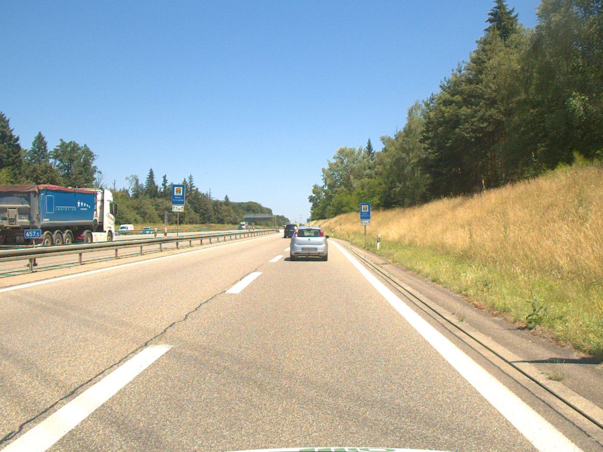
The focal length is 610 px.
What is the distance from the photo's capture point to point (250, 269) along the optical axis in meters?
21.1

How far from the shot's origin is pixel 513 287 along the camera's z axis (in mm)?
12682

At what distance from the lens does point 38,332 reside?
29.2ft

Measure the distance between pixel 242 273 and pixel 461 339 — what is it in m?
11.7

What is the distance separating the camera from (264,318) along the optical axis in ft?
33.3

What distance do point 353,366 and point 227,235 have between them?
170 feet

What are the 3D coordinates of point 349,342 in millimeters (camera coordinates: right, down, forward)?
(650, 1488, 8155)

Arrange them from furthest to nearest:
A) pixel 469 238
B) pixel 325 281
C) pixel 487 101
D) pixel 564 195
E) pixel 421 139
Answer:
pixel 421 139 → pixel 487 101 → pixel 469 238 → pixel 564 195 → pixel 325 281

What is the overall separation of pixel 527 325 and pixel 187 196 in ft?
107

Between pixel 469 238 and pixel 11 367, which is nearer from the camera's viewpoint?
pixel 11 367

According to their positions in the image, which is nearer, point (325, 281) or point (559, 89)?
point (325, 281)

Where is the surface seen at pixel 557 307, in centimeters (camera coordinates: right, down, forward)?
(423, 128, 998)

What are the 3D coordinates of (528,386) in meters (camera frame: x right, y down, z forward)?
(2.21, 1.49, 5.87)

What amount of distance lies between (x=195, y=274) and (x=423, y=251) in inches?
411

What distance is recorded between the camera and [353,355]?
23.9ft

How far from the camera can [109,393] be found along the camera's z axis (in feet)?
18.7

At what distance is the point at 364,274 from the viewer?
746 inches

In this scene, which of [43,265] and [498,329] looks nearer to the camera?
[498,329]

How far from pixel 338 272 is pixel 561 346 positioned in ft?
40.5

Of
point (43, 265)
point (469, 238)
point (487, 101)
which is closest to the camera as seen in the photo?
point (469, 238)

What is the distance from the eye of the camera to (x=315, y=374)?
643 cm

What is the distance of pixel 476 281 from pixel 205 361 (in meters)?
9.00

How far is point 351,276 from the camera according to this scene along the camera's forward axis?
60.5 feet
